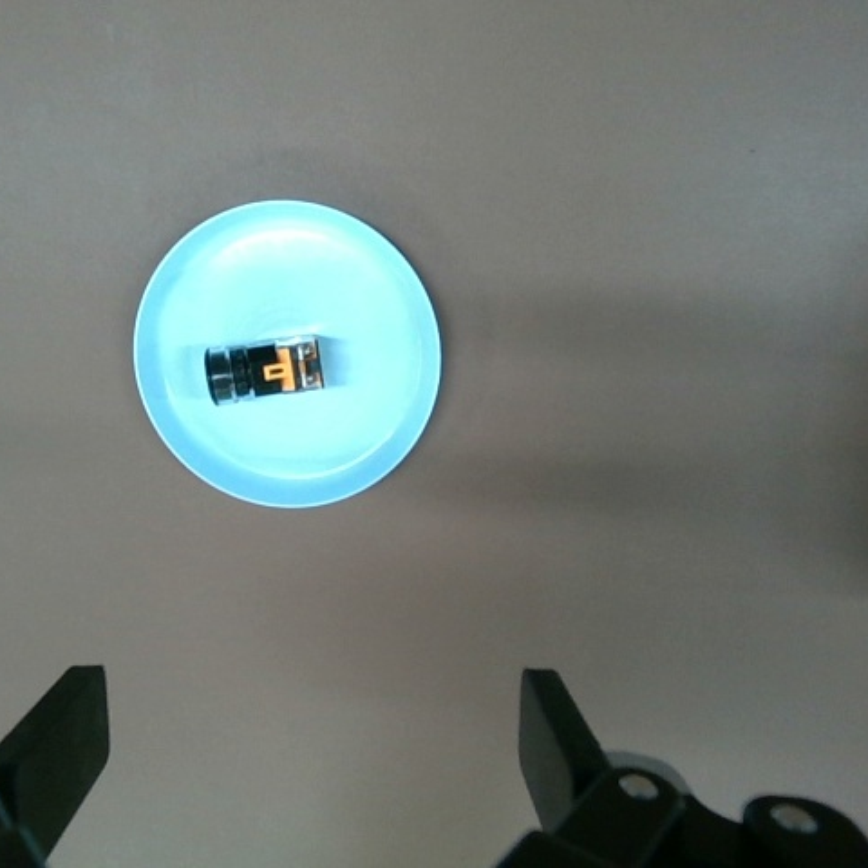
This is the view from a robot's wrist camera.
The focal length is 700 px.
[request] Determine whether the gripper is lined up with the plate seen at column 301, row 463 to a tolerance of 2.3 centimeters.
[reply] No
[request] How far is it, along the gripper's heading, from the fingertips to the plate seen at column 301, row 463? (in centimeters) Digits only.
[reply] 29.4
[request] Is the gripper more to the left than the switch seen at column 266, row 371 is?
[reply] No
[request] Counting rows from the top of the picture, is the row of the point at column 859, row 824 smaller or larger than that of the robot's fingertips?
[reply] Larger
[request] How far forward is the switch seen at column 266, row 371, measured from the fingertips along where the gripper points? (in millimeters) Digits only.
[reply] 246
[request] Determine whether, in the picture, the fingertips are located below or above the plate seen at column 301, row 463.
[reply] Below
